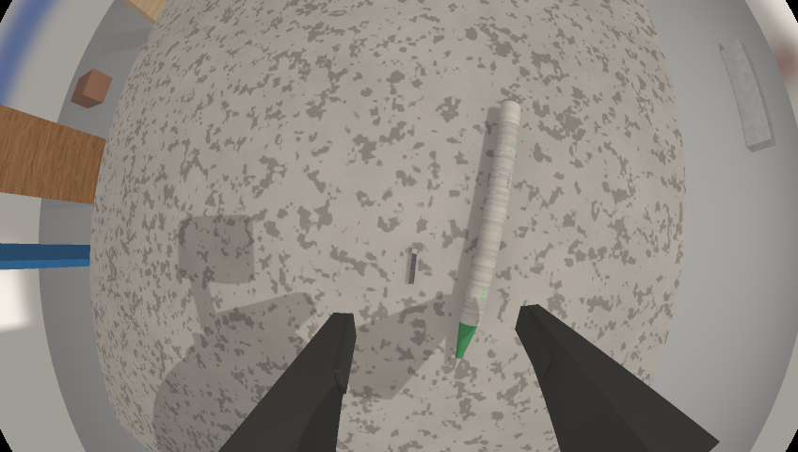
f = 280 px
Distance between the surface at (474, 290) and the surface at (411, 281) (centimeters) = 3.3
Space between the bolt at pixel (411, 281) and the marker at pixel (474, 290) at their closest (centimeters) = 2.7
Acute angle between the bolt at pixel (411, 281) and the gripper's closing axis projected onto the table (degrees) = 83
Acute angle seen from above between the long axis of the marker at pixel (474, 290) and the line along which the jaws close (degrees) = 76
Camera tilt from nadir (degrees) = 6
